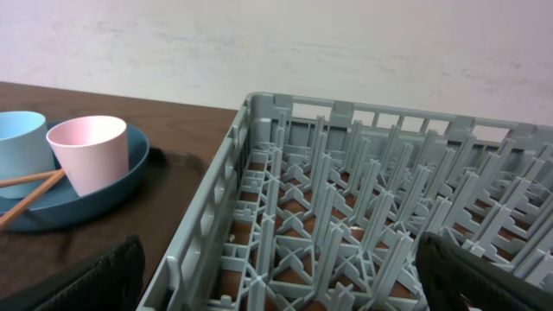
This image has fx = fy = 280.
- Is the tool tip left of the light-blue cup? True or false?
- False
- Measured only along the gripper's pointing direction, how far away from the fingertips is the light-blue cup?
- That'd be 19.6 centimetres.
